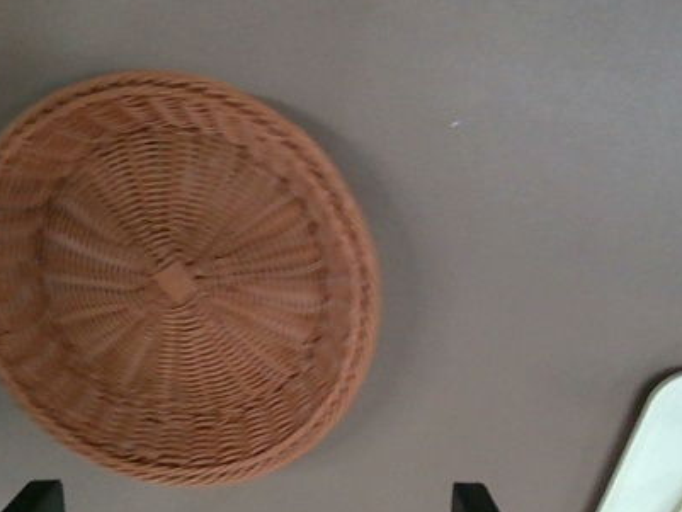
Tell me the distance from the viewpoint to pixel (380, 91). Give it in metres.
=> 0.445
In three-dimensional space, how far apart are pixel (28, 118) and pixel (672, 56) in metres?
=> 0.409
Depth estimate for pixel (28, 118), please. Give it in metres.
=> 0.415
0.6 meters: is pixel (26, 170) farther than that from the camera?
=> no
